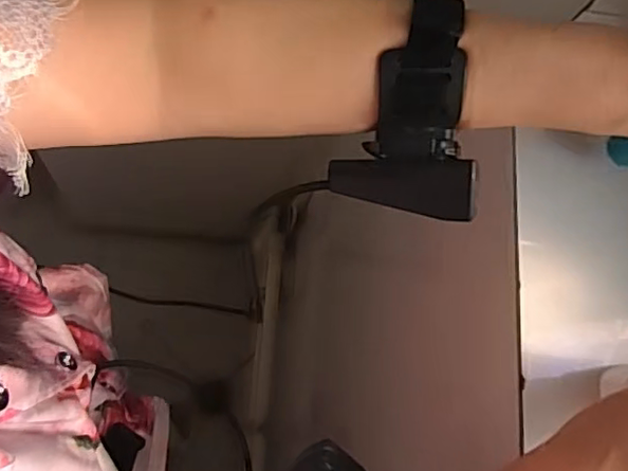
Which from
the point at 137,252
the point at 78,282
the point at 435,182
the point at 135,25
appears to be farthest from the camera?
the point at 137,252

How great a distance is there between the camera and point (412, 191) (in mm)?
315

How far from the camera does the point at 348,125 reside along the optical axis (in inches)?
11.84

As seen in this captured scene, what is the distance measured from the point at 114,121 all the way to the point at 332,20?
0.109 metres

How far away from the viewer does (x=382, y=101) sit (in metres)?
0.281

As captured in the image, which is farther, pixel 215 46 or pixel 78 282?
pixel 78 282

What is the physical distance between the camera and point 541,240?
1.218 feet

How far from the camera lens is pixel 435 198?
0.313 metres

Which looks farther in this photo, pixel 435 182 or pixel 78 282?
pixel 78 282

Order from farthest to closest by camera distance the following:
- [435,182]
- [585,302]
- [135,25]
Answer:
[585,302] → [435,182] → [135,25]

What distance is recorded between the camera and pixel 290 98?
11.31 inches

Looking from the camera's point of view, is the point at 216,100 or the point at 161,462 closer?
the point at 216,100

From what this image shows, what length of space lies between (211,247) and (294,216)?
346 mm

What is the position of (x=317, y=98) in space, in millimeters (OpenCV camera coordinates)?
(1, -63, 287)

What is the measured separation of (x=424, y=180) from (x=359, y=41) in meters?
0.075

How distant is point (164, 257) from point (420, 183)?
1.128 metres

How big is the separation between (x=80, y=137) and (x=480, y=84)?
0.601ft

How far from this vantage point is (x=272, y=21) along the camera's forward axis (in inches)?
10.64

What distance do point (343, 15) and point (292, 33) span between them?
23 millimetres

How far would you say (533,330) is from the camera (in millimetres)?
361

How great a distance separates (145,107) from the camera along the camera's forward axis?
0.280 metres

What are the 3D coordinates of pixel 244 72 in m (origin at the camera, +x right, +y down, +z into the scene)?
(-0.032, -0.074, 0.277)

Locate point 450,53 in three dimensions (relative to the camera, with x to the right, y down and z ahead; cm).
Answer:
(5.6, -7.7, 27.0)
